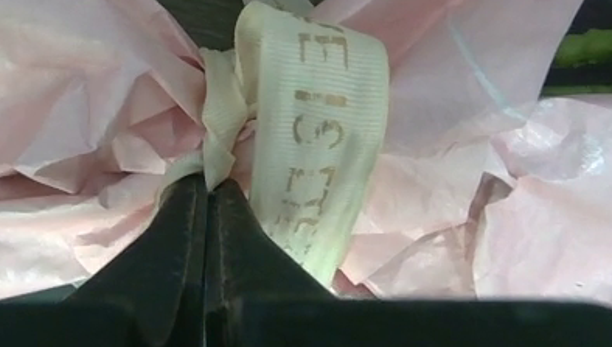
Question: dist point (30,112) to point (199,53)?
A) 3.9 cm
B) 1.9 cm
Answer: A)

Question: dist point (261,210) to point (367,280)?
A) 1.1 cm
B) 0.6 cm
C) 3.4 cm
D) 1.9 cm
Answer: C)

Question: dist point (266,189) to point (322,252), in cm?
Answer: 1.7 cm.

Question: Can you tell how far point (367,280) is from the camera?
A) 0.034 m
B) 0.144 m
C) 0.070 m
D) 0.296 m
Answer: B)

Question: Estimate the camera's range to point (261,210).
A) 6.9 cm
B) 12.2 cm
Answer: B)

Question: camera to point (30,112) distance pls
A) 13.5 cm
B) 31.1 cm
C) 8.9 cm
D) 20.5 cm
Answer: A)

